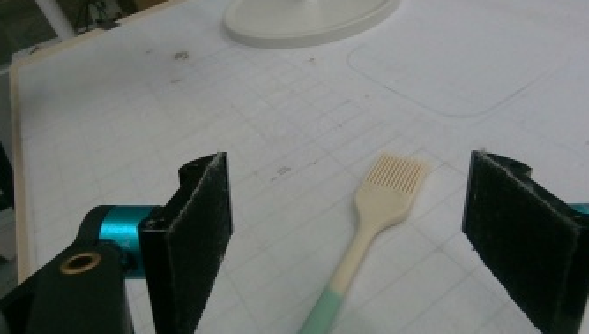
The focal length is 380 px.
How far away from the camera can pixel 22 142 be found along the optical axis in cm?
35.5

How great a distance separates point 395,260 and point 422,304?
0.025 metres

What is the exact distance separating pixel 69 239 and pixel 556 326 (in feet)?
0.870

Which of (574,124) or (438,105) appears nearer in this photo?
(574,124)

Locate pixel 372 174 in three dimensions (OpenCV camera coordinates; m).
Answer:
(0.047, 0.004, 0.227)

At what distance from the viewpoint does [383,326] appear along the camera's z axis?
16.9 centimetres

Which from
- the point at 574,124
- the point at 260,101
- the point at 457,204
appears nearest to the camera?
the point at 457,204

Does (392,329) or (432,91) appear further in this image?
(432,91)

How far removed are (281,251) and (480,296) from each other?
100mm

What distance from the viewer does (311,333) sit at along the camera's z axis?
0.170 meters

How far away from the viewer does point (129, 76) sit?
410 millimetres

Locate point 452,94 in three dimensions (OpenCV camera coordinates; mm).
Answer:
(117, -53, 278)

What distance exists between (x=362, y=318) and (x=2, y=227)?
147.5 centimetres

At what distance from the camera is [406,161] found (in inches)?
9.02

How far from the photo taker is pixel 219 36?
0.440 m

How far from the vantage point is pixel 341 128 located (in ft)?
0.904

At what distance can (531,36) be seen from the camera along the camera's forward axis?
31.3 centimetres

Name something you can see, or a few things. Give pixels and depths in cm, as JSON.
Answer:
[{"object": "brush", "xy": [362, 241], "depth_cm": 19.8}]
